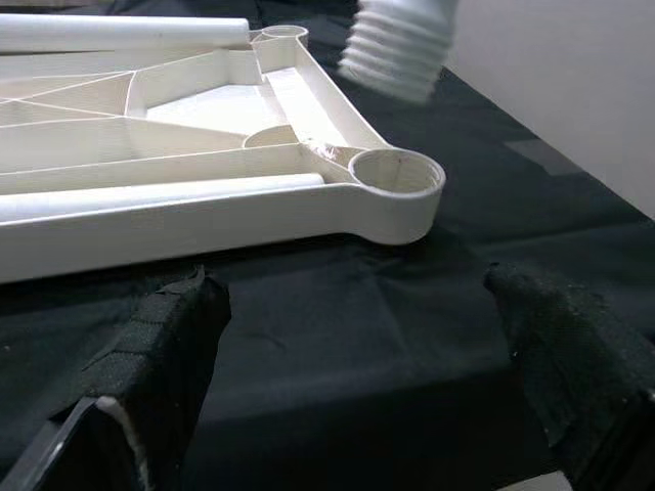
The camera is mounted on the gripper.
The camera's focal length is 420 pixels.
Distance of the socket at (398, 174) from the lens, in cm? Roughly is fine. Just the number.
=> 24
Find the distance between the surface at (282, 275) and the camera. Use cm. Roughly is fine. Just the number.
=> 21
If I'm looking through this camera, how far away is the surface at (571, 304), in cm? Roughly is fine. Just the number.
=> 7
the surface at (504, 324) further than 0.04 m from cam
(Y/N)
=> Y
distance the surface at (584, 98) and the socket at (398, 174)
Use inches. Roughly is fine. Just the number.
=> 12
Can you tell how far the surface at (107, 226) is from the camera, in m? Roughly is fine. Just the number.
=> 0.19
